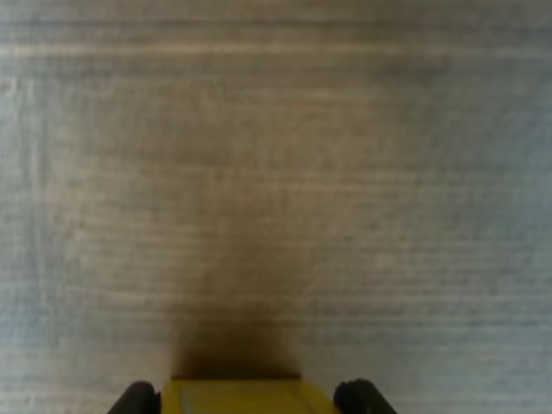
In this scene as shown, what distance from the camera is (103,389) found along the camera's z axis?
0.108m

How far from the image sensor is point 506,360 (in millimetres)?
117

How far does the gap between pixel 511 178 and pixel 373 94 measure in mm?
32

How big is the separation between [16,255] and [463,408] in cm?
9.6

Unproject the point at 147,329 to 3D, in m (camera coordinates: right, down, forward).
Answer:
(-0.025, 0.023, 0.105)

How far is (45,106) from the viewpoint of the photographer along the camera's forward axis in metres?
0.091

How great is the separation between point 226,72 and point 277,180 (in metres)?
0.021

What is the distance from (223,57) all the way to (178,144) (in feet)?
0.054

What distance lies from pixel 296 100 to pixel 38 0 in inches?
1.75

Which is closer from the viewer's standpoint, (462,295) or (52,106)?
(52,106)

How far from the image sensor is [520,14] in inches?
3.82

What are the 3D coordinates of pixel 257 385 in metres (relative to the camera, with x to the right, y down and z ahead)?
(-0.004, 0.034, 0.104)

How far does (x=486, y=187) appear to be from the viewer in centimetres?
10.5

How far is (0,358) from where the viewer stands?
10.3 centimetres

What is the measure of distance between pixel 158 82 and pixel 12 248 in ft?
0.130

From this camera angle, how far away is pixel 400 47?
0.315 ft

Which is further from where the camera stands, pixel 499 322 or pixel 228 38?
pixel 499 322

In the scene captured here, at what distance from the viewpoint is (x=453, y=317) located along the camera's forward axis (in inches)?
4.44

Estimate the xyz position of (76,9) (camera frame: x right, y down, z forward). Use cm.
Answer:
(-3.2, -3.2, 8.8)

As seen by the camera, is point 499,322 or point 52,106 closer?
point 52,106

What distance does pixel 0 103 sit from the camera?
0.090m
